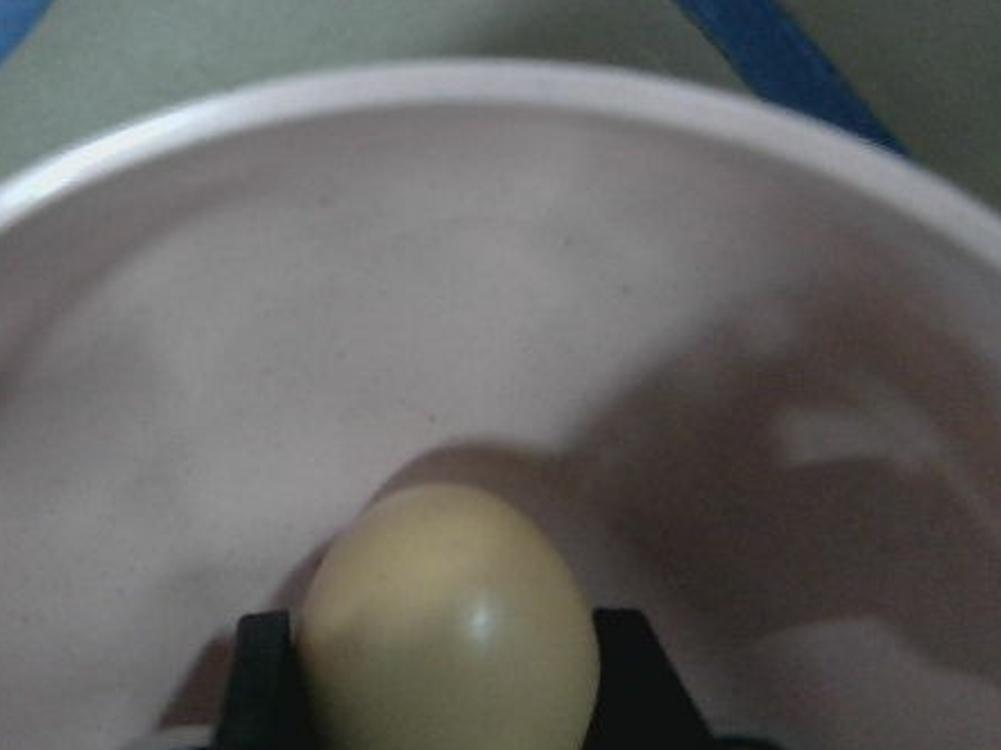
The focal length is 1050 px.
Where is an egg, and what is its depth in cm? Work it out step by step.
Pixel: (445, 628)
Opposite edges: (302, 662), (596, 662)
Size in pixels = 596 - 302 = 294 px
True size: about 3.9 cm
Depth = focal length * true size / size in pixels = 1050 * 3.9 / 294 = 13.9 cm
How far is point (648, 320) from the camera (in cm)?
14.0
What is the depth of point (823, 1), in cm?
14.4
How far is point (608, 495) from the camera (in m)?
0.155
